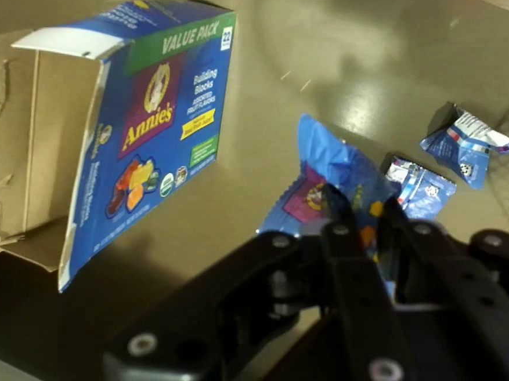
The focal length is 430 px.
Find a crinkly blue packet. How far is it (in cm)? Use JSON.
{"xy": [462, 144], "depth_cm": 38.6}
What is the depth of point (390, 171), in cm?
43.4
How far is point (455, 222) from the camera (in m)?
0.46
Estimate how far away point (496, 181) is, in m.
0.43
